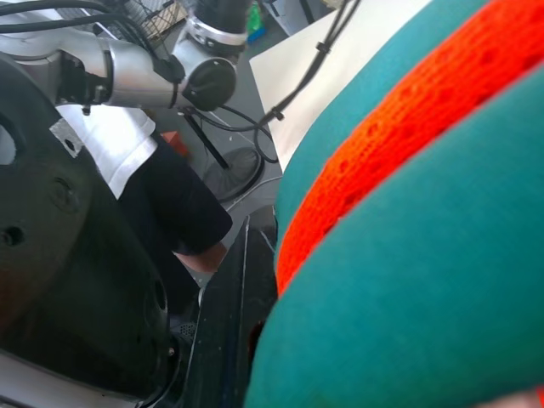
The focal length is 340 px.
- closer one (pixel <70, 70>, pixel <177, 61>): pixel <70, 70>
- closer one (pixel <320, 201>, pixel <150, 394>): pixel <320, 201>
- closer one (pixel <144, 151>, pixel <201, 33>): pixel <201, 33>
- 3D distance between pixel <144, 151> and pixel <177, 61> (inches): 11
